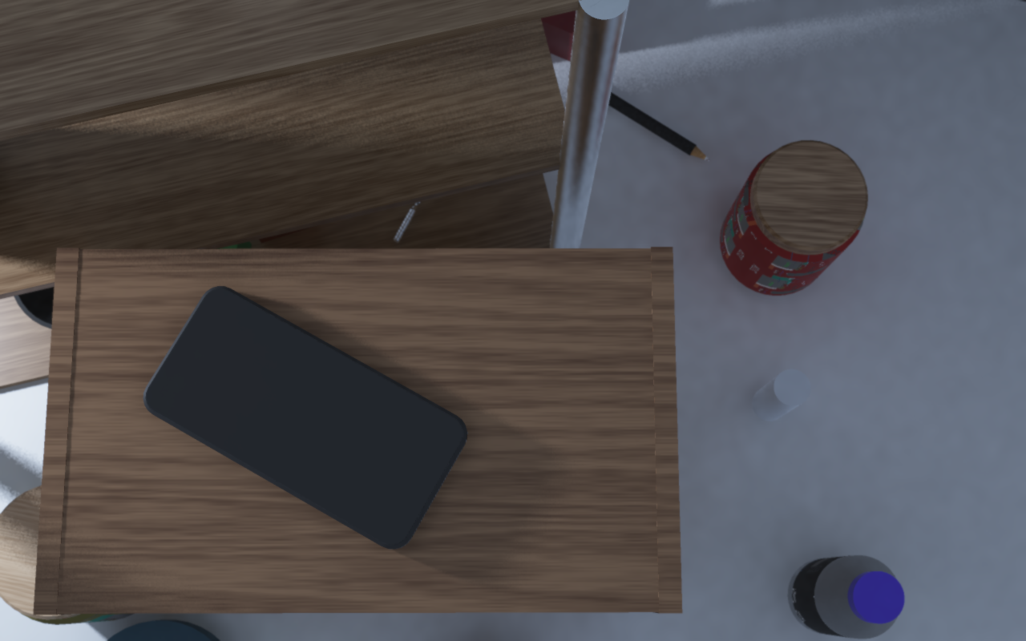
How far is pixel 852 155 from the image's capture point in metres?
0.98

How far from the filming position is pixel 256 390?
62.6 centimetres

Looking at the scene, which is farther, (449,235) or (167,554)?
(449,235)

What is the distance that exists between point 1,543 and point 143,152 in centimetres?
25.5

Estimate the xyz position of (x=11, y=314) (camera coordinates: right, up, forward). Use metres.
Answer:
(-0.352, 0.004, 0.951)

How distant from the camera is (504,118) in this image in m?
0.76

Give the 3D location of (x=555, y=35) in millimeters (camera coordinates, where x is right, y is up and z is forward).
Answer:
(30, 203, 964)

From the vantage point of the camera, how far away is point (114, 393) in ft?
2.08

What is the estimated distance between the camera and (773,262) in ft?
2.88

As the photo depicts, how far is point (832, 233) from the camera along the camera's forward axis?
2.764 feet

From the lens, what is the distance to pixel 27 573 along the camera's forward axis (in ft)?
2.65

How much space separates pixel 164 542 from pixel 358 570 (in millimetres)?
90

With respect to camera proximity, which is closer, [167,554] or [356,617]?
[167,554]

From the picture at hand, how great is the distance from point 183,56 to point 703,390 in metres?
0.51

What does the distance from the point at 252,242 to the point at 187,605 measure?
0.39m

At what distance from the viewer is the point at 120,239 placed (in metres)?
0.74

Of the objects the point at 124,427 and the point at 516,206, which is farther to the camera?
the point at 516,206
